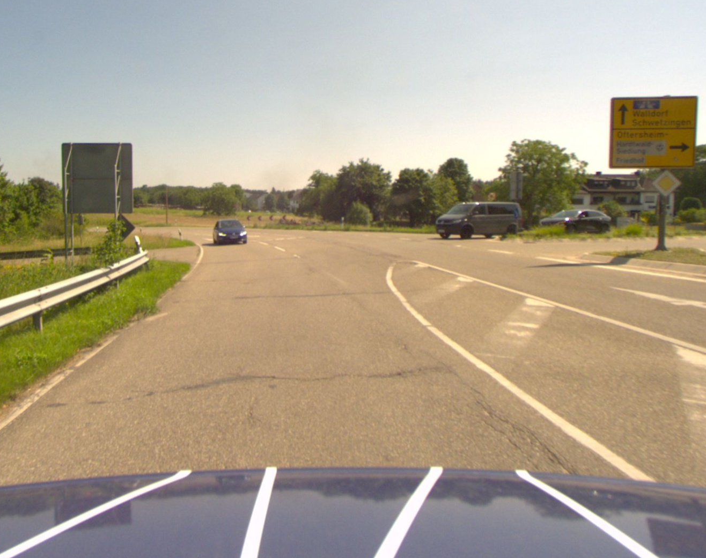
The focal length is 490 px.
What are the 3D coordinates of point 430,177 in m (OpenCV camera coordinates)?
(11.53, -16.16, 78.94)

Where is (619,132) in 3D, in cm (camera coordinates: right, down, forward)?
(730, -418, 1478)

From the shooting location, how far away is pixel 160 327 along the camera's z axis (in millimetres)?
7587

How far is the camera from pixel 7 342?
5659 millimetres

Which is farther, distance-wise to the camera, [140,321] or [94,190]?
[94,190]

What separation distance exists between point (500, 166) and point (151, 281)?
2220 inches

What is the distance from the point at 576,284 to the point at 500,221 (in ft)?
55.9

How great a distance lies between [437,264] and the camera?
1490cm

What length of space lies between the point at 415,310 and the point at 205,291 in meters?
5.31

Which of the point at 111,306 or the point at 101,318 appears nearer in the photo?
the point at 101,318

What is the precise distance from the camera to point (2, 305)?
19.7ft

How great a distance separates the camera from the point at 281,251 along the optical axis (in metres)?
21.5

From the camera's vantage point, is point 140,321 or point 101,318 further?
point 140,321

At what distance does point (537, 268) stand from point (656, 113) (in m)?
5.75

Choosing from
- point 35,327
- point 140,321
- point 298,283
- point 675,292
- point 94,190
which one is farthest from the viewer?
point 94,190

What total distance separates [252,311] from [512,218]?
21.8 m

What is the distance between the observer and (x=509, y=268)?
45.2 ft

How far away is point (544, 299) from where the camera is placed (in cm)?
925

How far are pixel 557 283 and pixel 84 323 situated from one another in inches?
363

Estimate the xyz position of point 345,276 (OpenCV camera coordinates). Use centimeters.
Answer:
(-29, -9, 1286)

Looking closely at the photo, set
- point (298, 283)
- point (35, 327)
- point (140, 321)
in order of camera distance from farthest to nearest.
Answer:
point (298, 283), point (140, 321), point (35, 327)

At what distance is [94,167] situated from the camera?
12.6 metres

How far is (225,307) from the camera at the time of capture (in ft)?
30.1
